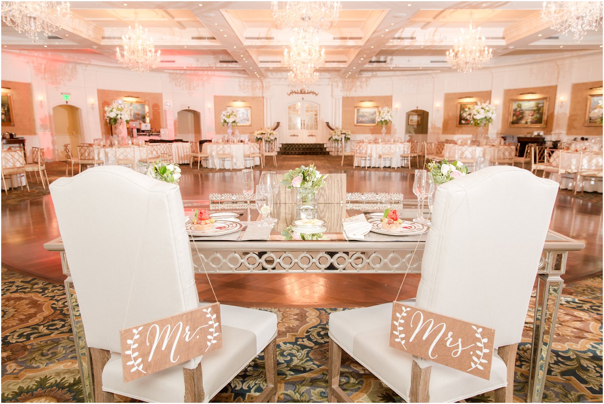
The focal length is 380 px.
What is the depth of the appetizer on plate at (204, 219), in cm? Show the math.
Opposite edges: (192, 221), (214, 220)
True size ≈ 11.3 cm
Apparent size = √((214 - 192)² + (221 - 220)²) = 22 px
Depth = focal length · true size / apparent size = 380 · 11.3 / 22 = 195.2 cm
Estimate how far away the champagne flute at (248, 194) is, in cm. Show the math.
Opposite edges: (247, 168), (249, 223)
True size ≈ 33.0 cm
Apparent size = √((249 - 247)² + (223 - 168)²) = 55 px
Depth = focal length · true size / apparent size = 380 · 33.0 / 55 = 228.0 cm
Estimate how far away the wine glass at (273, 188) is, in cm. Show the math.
Opposite edges: (262, 171), (266, 218)
True size ≈ 26.8 cm
Apparent size = √((266 - 262)² + (218 - 171)²) = 47 px
Depth = focal length · true size / apparent size = 380 · 26.8 / 47 = 216.7 cm
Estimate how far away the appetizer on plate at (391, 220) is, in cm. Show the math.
Opposite edges: (380, 220), (401, 220)
True size ≈ 10.7 cm
Apparent size = 401 - 380 = 21 px
Depth = focal length · true size / apparent size = 380 · 10.7 / 21 = 193.6 cm
